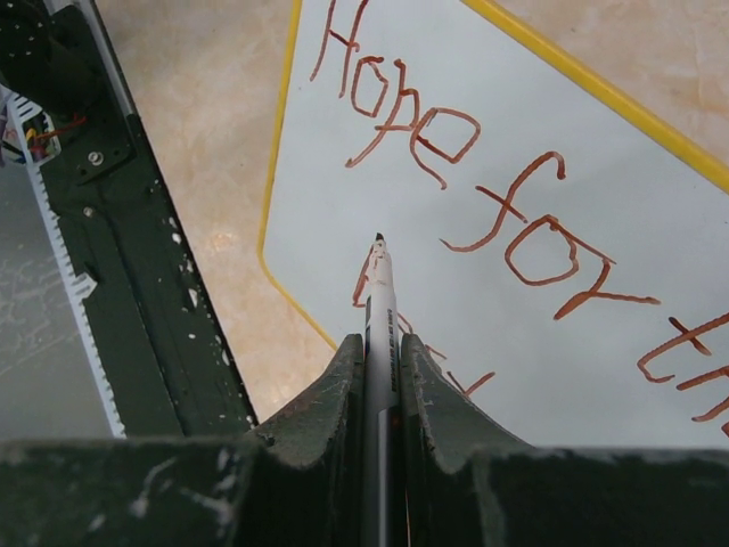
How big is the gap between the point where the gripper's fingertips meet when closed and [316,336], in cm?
28.8

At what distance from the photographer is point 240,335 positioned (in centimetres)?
44.9

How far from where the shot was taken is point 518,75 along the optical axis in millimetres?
194

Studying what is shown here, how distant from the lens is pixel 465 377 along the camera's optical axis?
0.986 feet

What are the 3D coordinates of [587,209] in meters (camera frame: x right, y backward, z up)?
(0.092, -0.197, 0.027)

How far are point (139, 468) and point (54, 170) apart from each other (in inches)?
23.07

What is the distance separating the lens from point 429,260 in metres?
0.278

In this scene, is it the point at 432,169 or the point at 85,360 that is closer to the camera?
the point at 432,169

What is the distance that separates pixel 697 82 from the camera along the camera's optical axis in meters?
0.381

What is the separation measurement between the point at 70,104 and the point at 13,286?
0.623 feet

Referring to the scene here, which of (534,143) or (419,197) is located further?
(419,197)

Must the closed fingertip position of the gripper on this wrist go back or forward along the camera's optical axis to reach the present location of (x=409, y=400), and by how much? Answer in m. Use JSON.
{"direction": "back", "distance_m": 0.054}

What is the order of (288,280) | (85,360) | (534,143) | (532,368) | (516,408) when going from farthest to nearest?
(85,360), (288,280), (516,408), (532,368), (534,143)

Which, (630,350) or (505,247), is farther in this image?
(505,247)

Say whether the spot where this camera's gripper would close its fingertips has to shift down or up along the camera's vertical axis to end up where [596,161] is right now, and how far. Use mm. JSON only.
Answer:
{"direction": "up", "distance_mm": 66}

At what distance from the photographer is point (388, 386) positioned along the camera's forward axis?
115 mm

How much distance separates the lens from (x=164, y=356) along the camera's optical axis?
1.517ft

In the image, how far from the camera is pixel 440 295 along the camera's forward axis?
0.933 feet

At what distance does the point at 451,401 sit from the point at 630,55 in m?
0.425

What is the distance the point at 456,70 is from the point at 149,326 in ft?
1.239

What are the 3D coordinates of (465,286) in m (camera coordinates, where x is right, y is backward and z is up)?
(0.055, -0.266, -0.007)

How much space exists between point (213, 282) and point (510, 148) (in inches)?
13.02

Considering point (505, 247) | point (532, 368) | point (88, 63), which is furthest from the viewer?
point (88, 63)

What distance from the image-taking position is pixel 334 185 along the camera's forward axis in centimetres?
30.8

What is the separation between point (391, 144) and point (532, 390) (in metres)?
0.154

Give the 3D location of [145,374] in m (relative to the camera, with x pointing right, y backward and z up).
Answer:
(-0.199, -0.460, -0.092)

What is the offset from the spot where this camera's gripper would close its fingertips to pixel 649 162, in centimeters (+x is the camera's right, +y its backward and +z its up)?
(9.7, -2.4, 6.2)
